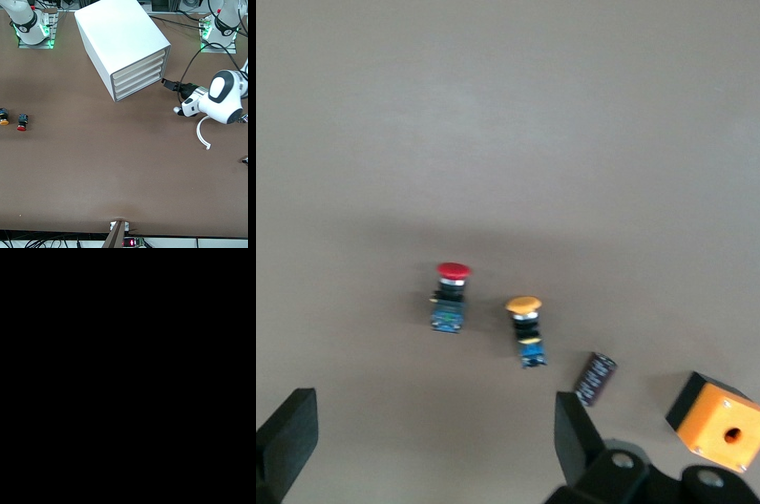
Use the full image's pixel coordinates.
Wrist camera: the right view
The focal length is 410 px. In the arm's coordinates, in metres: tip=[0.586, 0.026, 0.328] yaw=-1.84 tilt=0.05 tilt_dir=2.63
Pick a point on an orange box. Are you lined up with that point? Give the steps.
Orange box: pixel (720, 422)
Going straight down, the gripper lands at: (458, 257)
Offset right in the picture ≈ 0.301 m
Offset up in the picture ≈ -0.189 m
Picture right, in the arm's axes = (cos(yaw), sin(yaw)) = (cos(-1.84), sin(-1.84)) = (-0.266, -0.964)
Picture up, in the arm's axes = (-sin(yaw), cos(yaw)) = (0.964, -0.266)
Move = offset right * picture right + offset up * picture up = 0.301 * (-0.266, -0.964) + (-0.189) * (0.964, -0.266) = (-0.262, -0.240) m
New position = tip + move = (0.586, 0.026) + (-0.262, -0.240) = (0.324, -0.214) m
Distance to move = sqrt((-0.262)^2 + (-0.240)^2) = 0.355 m
Lined up (within 0.02 m)? 0.355 >= 0.02, so no
